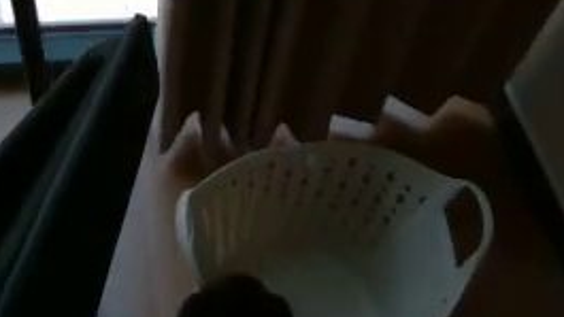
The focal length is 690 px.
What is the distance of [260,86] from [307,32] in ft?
0.568

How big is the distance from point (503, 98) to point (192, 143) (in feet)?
2.213

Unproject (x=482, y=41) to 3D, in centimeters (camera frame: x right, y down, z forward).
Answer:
(43.8, -25.4, 145.0)

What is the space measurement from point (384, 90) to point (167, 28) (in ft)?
1.670

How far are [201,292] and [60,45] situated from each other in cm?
68.6

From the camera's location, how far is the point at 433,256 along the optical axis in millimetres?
1077

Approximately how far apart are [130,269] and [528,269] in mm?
770

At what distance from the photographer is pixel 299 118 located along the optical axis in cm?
142.2

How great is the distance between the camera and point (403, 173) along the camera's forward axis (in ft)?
3.761

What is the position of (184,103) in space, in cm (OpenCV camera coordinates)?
(-18.1, -10.7, 133.0)

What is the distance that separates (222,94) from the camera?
1.317 m

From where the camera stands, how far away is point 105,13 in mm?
1513

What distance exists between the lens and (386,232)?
1205 mm

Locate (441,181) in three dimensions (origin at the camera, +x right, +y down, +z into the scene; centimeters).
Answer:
(25.4, 3.7, 107.9)

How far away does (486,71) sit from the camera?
148.1 centimetres

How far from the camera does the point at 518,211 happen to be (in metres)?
1.439

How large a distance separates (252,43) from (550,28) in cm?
60.1

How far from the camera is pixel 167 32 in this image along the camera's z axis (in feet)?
3.771
